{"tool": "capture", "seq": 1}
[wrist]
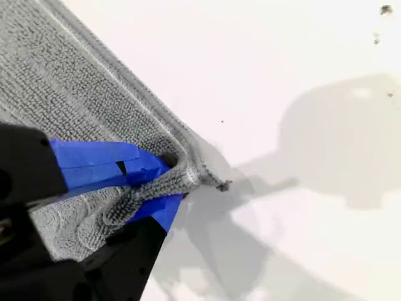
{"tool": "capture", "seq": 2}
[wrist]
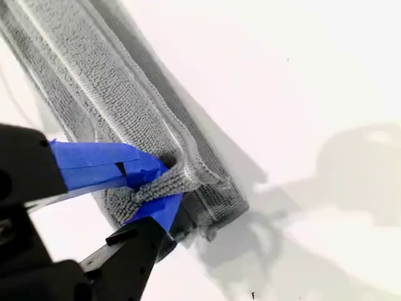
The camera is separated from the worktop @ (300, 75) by 16 centimetres.
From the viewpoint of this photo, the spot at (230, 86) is 17 centimetres away.
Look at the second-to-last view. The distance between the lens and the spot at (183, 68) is 14 centimetres.
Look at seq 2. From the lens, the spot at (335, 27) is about 15 centimetres away.
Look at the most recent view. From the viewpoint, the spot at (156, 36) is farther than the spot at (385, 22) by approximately 4 centimetres.
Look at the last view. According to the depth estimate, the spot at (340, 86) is 15 centimetres from the camera.
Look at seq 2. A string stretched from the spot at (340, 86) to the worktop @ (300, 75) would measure 2 centimetres.
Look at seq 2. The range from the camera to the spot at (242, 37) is 17 centimetres.
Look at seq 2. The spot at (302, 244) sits 18 centimetres from the camera.
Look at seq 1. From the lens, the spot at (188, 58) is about 14 centimetres away.
